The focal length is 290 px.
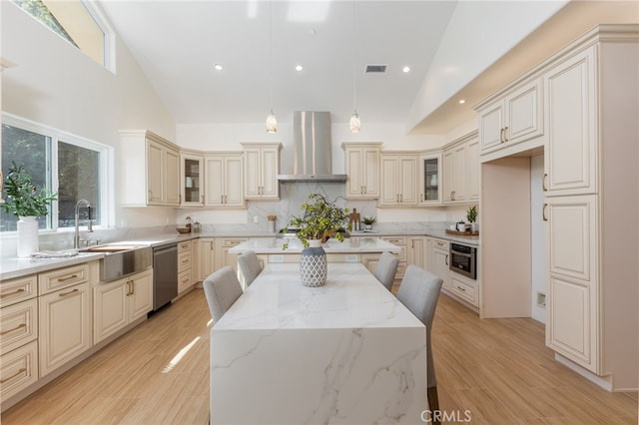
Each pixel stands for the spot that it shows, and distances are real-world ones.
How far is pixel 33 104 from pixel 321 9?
3298 mm

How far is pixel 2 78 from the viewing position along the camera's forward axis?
233cm

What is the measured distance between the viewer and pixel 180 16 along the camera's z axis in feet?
12.2

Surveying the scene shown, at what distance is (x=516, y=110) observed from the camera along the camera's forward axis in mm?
2717

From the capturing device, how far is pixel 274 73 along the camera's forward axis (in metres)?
4.45

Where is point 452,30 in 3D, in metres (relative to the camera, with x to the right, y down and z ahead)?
(1.76, -2.41, 3.77)

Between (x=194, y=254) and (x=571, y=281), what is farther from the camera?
(x=194, y=254)

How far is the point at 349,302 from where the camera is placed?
1508mm

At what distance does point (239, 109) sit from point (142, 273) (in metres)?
3.16

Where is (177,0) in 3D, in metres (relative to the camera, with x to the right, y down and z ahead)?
(-1.79, -2.66, 3.58)

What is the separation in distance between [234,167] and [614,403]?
5.07m

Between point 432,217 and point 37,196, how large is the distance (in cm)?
535

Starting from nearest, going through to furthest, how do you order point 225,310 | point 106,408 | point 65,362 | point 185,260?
point 225,310 → point 106,408 → point 65,362 → point 185,260

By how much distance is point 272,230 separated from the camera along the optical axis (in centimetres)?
520

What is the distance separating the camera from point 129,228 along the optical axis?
12.7 feet

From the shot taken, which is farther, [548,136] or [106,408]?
[548,136]

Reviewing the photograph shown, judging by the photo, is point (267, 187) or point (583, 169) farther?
point (267, 187)

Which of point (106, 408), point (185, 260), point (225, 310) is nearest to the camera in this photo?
point (225, 310)

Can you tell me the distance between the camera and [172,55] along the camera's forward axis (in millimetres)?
4160

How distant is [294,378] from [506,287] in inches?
123

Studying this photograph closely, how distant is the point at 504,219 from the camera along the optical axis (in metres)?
3.32

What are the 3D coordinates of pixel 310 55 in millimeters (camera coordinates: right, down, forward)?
(-140, -2321, 4207)

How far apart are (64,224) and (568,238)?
186 inches
